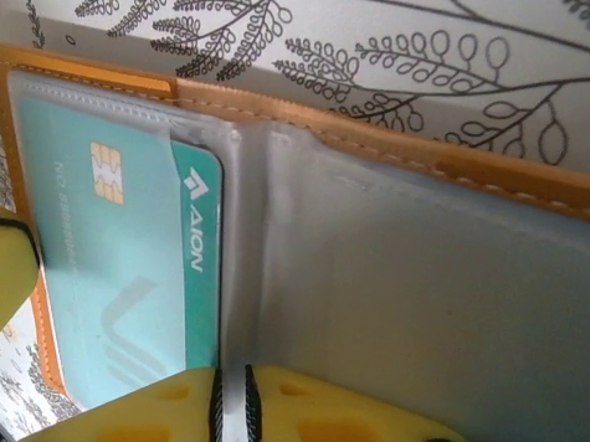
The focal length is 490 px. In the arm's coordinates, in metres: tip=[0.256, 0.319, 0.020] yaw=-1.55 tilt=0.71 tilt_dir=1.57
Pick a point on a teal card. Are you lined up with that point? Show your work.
Teal card: at (123, 198)
Going straight down, the gripper lands at: (234, 387)
Error right in the picture: about -0.023 m
Error up in the picture: about 0.035 m
Picture right, in the arm's axes = (cos(yaw), sin(yaw)) = (cos(-1.55), sin(-1.55)) = (0.021, -1.000)
Picture up, in the arm's axes = (-sin(yaw), cos(yaw)) = (1.000, 0.021)
Move = error right * picture right + error up * picture up = -0.023 * (0.021, -1.000) + 0.035 * (1.000, 0.021) = (0.035, 0.024) m
Goal = tip + move = (0.256, 0.319) + (0.035, 0.024) = (0.291, 0.343) m
Length of the move = sqrt(0.035^2 + 0.024^2) = 0.042 m
Lined up (within 0.02 m)? 0.042 >= 0.02, so no
